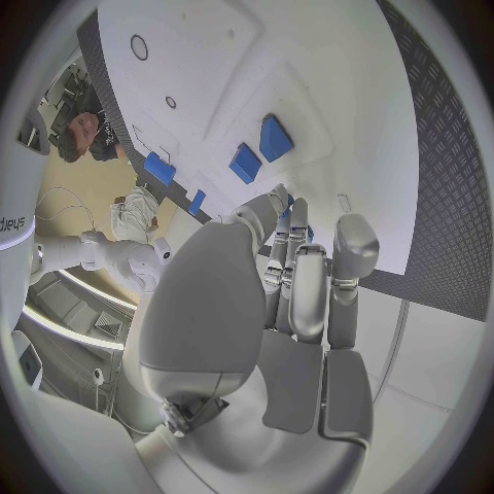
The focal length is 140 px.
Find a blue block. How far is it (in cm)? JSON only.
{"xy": [275, 141], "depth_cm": 7.5}
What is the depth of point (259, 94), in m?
0.065
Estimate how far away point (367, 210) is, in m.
0.095
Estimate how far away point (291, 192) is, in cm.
13.5
